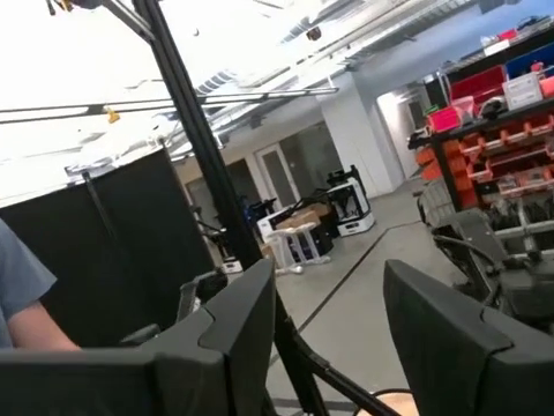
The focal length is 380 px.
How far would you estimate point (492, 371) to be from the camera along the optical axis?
0.182 feet

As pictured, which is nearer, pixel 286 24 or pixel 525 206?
pixel 525 206

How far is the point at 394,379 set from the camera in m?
2.173

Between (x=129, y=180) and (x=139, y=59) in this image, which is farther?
(x=139, y=59)

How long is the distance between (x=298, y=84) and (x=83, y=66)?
3.226 m

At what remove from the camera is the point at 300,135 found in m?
5.984

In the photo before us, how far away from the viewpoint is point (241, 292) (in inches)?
3.18

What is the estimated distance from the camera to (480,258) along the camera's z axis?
18.36 inches

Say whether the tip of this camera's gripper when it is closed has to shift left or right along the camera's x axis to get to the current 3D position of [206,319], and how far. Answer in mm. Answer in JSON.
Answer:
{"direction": "left", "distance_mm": 28}

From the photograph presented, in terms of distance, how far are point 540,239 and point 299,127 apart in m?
4.512

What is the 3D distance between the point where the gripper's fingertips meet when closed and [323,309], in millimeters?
3550

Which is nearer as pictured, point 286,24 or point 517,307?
point 517,307

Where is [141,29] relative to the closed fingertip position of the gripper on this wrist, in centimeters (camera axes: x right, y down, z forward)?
(-23.0, -30.3, 48.8)

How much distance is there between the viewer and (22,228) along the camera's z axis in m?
1.936

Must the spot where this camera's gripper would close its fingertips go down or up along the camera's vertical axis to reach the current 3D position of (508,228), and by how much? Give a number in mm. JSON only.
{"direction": "down", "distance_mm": 88}

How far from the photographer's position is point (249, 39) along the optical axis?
4.301 metres

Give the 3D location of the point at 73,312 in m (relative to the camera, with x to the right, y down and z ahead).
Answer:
(-1.049, 0.539, 1.939)

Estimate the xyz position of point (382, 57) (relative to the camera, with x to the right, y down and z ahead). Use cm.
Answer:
(162.0, -230.3, 560.8)

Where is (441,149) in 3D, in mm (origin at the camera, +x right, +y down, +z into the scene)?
(1021, -361, 2257)

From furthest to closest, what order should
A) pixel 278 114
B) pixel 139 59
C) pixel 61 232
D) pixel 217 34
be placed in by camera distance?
pixel 278 114 > pixel 217 34 > pixel 139 59 > pixel 61 232

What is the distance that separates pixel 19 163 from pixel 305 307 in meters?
3.507

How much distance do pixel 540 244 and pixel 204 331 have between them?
2.217 m

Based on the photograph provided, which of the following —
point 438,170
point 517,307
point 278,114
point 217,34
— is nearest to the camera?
point 517,307

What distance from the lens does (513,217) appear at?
1.874m

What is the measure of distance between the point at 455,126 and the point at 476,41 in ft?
12.529

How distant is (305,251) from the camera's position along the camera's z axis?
501.5cm

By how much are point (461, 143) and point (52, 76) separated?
3.027 m
